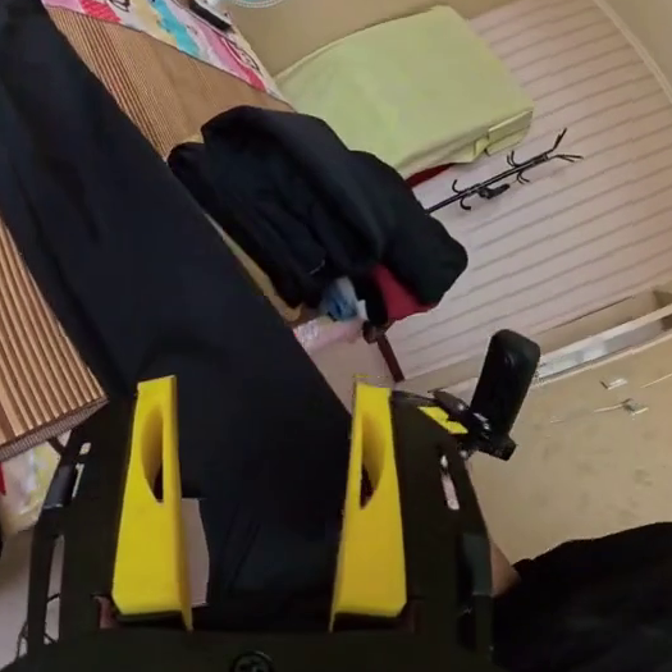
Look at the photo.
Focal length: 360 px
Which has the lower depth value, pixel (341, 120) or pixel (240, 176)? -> pixel (240, 176)
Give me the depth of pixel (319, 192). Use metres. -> approximately 0.487 m
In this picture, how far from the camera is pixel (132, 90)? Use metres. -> approximately 0.524 m
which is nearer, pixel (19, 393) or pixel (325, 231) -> pixel (19, 393)
